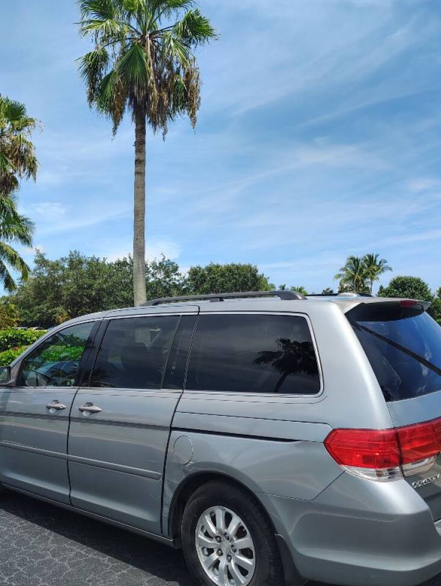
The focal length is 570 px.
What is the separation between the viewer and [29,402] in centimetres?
473

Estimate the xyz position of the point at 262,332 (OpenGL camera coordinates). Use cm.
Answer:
(25, -23, -341)

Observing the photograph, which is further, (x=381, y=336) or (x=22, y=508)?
(x=22, y=508)

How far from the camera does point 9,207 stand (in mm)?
25942

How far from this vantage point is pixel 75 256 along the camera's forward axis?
52.6 metres

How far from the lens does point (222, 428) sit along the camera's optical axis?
329 cm

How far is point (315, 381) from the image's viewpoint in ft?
9.98

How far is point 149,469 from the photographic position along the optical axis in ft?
12.0

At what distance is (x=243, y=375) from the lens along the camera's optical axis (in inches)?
133

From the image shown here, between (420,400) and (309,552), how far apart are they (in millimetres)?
968

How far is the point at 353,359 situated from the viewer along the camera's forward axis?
2.95 metres

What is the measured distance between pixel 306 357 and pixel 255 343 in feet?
1.28

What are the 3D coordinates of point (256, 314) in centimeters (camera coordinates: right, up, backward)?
(22, -13, -349)

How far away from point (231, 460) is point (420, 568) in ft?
3.52

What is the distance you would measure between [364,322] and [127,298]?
46339 millimetres

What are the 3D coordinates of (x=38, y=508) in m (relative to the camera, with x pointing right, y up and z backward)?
(-1.64, -1.94, -5.26)

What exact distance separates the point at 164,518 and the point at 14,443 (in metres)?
1.86

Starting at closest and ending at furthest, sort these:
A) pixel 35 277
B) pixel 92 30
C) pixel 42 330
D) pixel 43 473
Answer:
pixel 43 473 < pixel 92 30 < pixel 42 330 < pixel 35 277

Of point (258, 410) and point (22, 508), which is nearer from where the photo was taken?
point (258, 410)

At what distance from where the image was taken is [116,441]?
389 cm

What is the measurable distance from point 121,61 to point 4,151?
685 centimetres

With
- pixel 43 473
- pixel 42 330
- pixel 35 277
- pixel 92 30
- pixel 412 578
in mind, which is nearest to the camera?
pixel 412 578
